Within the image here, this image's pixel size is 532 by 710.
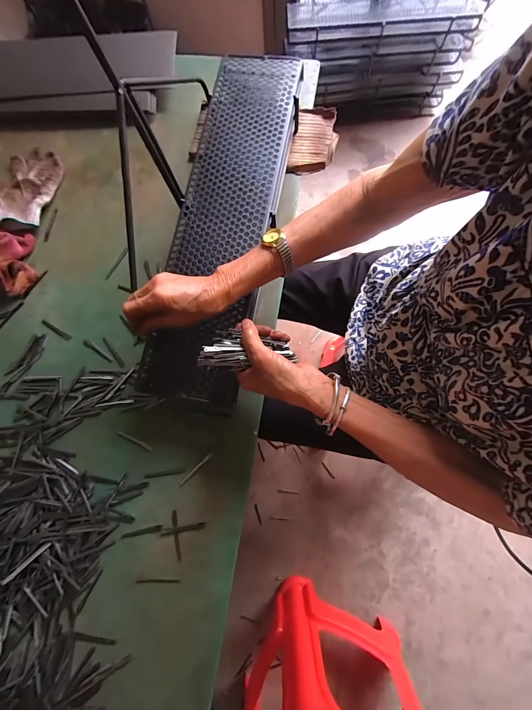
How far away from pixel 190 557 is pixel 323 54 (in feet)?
5.014

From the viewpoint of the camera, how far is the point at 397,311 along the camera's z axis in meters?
0.391

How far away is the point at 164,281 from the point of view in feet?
1.122

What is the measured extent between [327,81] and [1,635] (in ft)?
5.679

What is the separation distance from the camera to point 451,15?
3.242 feet

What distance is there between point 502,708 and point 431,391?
3.996 feet

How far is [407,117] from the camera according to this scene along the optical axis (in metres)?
1.272

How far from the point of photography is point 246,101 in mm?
495

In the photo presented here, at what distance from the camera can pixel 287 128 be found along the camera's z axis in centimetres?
48.1

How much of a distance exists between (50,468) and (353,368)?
52.2cm

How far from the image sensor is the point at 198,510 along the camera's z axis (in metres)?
0.421

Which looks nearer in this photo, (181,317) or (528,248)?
(528,248)

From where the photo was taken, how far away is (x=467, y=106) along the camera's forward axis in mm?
225

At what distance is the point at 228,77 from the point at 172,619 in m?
0.868

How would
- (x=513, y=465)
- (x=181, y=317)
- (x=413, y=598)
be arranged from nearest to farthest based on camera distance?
1. (x=513, y=465)
2. (x=181, y=317)
3. (x=413, y=598)

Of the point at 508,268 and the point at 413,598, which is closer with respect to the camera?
the point at 508,268

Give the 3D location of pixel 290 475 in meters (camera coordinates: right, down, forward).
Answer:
(0.083, 0.418, 0.966)

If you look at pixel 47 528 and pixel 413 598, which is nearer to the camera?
pixel 47 528

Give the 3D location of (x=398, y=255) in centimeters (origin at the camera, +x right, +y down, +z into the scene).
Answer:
(23.3, -17.4, 50.3)

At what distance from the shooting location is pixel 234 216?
0.448 meters

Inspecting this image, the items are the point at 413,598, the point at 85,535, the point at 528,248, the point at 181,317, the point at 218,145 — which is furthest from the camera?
the point at 413,598

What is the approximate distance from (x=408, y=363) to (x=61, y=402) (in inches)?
21.31

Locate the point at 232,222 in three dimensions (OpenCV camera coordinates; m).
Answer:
(-0.052, -0.205, 0.447)
